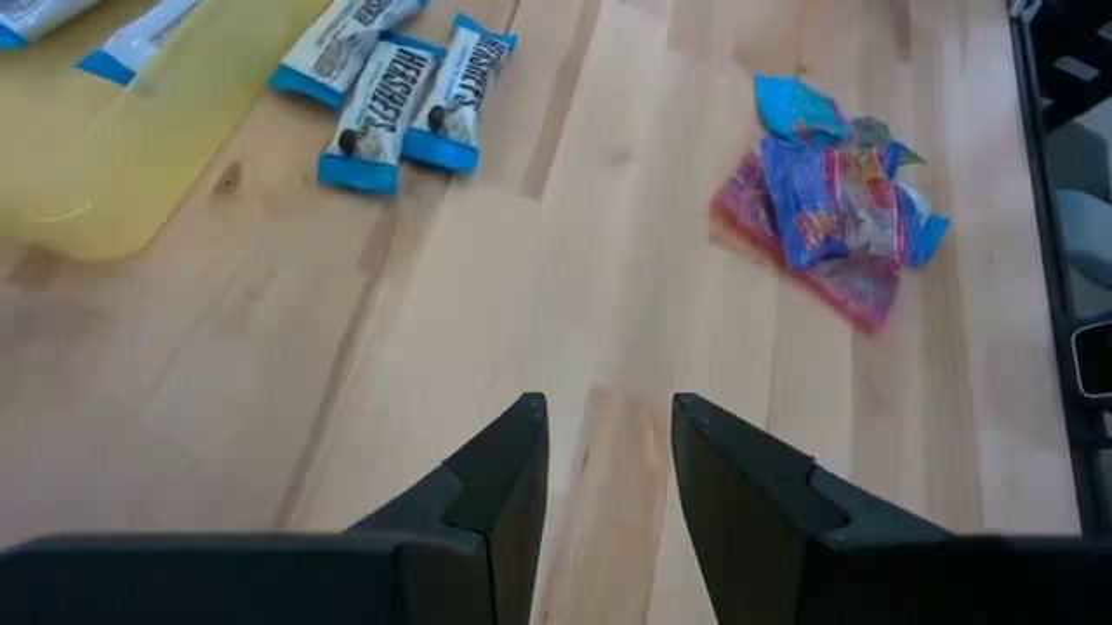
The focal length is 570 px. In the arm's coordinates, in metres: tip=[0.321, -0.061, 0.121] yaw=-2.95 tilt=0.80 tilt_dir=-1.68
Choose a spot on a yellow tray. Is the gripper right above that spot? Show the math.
Yellow tray: at (110, 146)
Where the gripper would land: (495, 489)
Gap right in the image ≈ -0.133 m
Gap up in the image ≈ 0.090 m
Image right, in the arm's axes = (cos(yaw), sin(yaw)) = (cos(-2.95), sin(-2.95)) = (-0.982, -0.190)
Image up, in the arm's axes = (-sin(yaw), cos(yaw)) = (0.190, -0.982)
Move = gap right × image right + gap up × image up = -0.133 × (-0.982, -0.190) + 0.090 × (0.190, -0.982) = (0.148, -0.063) m
Target = tip + move = (0.321, -0.061) + (0.148, -0.063) = (0.469, -0.124) m
Distance to move = √(0.148² + (-0.063)²) = 0.161 m
Lined up (within 0.02 m)? 0.161 ≥ 0.02, so no
